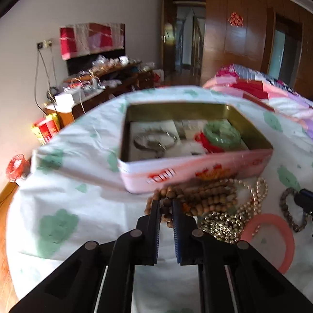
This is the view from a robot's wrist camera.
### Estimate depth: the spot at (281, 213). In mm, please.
127

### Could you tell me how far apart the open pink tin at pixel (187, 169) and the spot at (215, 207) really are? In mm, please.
48

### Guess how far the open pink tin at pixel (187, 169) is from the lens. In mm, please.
148

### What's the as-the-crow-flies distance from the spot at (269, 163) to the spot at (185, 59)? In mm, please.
5063

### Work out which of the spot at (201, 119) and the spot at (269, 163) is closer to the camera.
spot at (269, 163)

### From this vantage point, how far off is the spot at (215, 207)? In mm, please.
128

